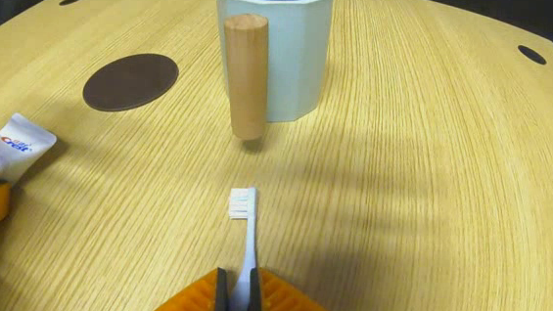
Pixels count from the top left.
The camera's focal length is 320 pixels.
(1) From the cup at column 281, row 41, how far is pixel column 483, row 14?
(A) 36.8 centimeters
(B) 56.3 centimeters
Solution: (B) 56.3 centimeters
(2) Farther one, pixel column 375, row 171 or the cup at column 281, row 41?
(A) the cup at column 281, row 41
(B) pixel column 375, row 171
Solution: (B) pixel column 375, row 171
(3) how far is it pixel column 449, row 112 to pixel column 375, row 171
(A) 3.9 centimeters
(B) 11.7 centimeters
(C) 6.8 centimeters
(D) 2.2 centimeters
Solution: (B) 11.7 centimeters
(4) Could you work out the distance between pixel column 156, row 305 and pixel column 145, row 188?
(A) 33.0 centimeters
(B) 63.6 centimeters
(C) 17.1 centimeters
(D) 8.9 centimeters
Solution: (D) 8.9 centimeters
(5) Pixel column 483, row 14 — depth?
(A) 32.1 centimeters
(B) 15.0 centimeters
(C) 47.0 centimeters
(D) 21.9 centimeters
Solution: (C) 47.0 centimeters
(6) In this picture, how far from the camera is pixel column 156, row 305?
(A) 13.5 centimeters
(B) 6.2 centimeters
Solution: (A) 13.5 centimeters
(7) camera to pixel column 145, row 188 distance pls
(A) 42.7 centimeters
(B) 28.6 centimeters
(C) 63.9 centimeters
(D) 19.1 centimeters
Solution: (D) 19.1 centimeters
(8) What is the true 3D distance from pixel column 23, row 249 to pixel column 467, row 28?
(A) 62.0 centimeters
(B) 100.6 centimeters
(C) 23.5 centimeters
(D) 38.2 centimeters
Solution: (A) 62.0 centimeters
